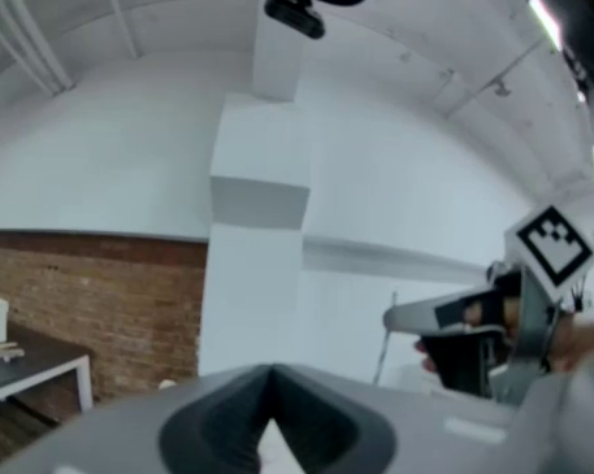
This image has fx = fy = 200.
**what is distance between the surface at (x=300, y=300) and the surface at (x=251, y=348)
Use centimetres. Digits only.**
37.5

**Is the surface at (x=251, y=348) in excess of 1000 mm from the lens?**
no

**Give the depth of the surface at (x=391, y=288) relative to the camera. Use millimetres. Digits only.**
1160

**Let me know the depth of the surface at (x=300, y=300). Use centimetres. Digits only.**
99.0

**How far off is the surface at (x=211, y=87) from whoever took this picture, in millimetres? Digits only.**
1105

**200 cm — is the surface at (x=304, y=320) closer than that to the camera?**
yes

